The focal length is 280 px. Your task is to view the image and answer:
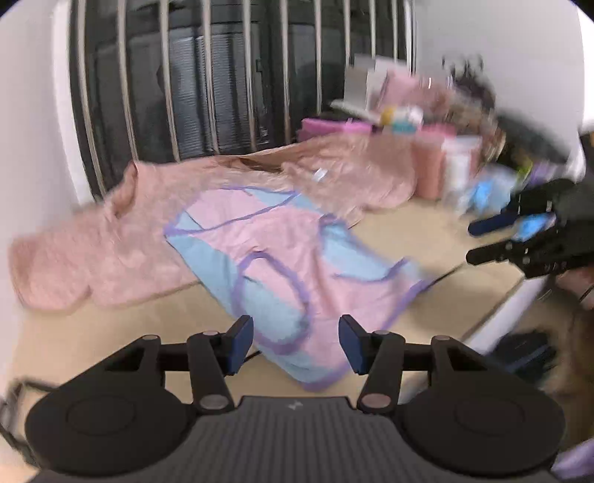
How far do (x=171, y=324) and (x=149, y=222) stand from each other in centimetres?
32.3

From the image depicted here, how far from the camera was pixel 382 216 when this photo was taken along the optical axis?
1.806ft

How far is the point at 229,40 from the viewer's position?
2.399 feet

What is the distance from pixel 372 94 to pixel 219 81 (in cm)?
52.1

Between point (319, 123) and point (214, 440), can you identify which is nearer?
point (214, 440)

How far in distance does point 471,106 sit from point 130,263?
3.520 ft

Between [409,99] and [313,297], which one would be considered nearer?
[313,297]

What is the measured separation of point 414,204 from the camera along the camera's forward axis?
23.61 inches

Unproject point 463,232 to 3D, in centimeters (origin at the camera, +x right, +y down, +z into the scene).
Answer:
(33.7, -4.5, 49.0)

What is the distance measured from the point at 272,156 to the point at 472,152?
550 mm

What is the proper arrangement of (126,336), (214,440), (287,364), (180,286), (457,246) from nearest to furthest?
(214,440) < (287,364) < (126,336) < (180,286) < (457,246)

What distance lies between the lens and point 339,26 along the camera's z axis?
31.91 inches

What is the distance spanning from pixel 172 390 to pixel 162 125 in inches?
32.02

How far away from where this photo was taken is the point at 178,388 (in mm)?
247

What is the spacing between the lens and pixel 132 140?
0.701 metres

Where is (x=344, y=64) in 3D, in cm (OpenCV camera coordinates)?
(18.6, -74.2, 89.7)

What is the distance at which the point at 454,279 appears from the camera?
1.223ft

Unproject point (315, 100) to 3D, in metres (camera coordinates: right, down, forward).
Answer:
(0.071, -0.580, 0.933)

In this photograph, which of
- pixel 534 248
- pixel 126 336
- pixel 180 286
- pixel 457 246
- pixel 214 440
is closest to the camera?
pixel 214 440

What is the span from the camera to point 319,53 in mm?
822

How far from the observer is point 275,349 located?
0.286 meters

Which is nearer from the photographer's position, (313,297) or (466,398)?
(466,398)

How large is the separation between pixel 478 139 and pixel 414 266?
0.485 m
